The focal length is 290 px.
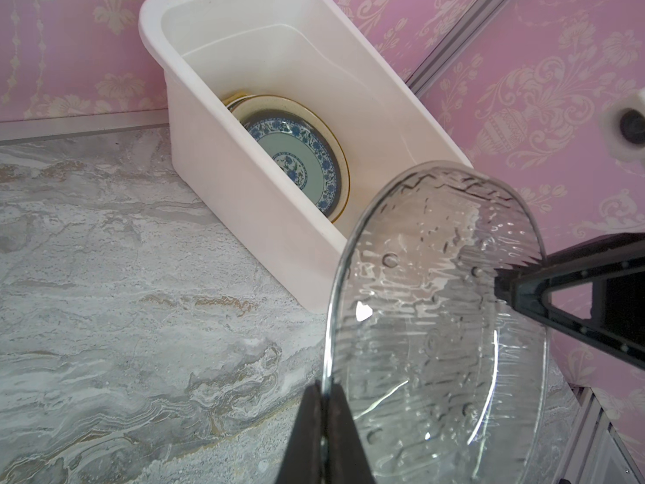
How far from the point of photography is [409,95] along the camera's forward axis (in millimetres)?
346

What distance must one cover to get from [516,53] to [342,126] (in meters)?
0.400

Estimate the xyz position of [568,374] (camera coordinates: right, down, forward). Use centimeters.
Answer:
(54.3, 27.1, 64.8)

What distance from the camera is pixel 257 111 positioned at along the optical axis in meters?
0.365

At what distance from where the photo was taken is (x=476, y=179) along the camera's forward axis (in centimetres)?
15.1

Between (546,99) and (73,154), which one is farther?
(546,99)

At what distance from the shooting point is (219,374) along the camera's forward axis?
0.322m

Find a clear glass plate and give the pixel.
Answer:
(436,337)

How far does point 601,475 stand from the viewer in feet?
1.786

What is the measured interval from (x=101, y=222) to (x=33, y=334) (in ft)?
0.366

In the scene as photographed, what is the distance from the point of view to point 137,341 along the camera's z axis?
299 mm

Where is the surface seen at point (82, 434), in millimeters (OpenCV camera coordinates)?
(-208, 155, 261)

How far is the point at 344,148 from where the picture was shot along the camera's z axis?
436mm

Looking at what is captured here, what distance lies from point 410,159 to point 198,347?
1.090 feet

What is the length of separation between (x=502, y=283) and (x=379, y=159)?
0.281 m

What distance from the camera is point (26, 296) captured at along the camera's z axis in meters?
0.272

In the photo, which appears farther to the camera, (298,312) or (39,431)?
(298,312)

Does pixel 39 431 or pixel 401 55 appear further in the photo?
pixel 401 55
